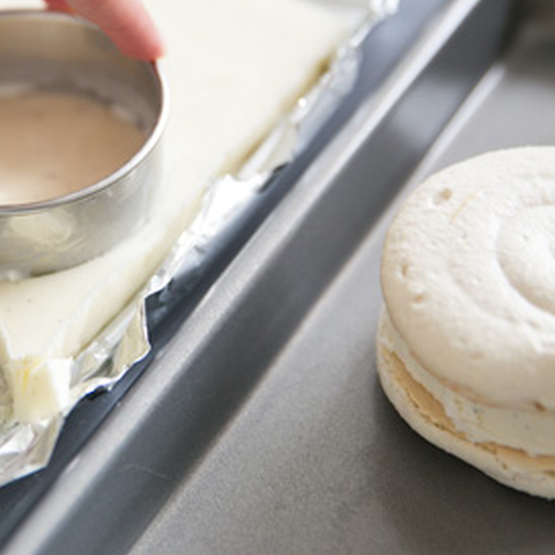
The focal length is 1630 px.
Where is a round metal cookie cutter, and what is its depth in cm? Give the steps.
Position in the image: (17, 72)
Opposite edges: (21, 278), (37, 11)
Apparent size = √((37 - 21)² + (278 - 11)²) = 267 px
Physical size ≈ 6.8 cm
Depth = focal length · physical size / apparent size = 1630 · 6.8 / 267 = 41.5 cm
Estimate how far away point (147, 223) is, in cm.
40.3
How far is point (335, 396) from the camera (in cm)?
39.3
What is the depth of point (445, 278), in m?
0.356
